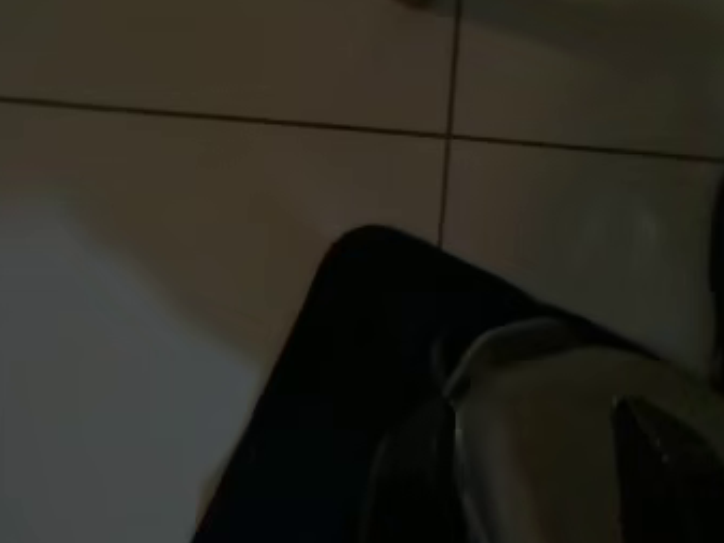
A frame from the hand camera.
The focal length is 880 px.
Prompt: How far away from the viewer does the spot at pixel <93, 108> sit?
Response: 62cm

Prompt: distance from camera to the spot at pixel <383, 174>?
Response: 61cm

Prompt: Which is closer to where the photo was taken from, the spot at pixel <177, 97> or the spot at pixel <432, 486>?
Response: The spot at pixel <432, 486>

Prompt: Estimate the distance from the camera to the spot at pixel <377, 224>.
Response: 61cm

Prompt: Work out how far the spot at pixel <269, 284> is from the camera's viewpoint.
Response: 62cm

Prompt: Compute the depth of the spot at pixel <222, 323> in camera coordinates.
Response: 62cm

